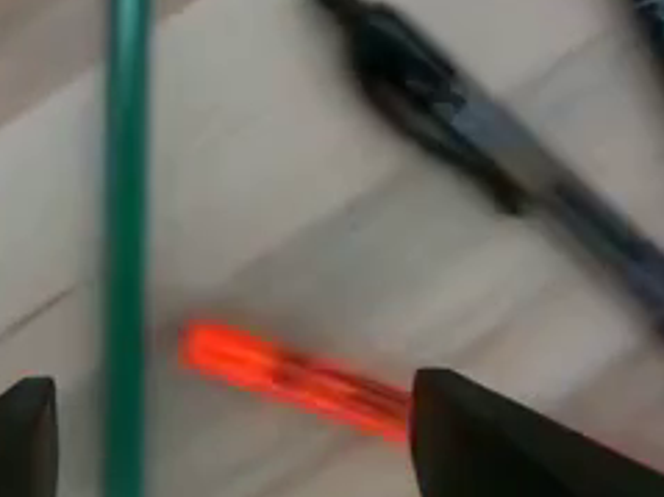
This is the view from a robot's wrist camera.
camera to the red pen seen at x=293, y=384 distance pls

156 mm

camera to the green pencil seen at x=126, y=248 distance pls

148 mm

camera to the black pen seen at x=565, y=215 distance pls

168 mm

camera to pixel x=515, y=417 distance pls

96 mm

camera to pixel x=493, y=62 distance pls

165 mm

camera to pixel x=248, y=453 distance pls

157 mm

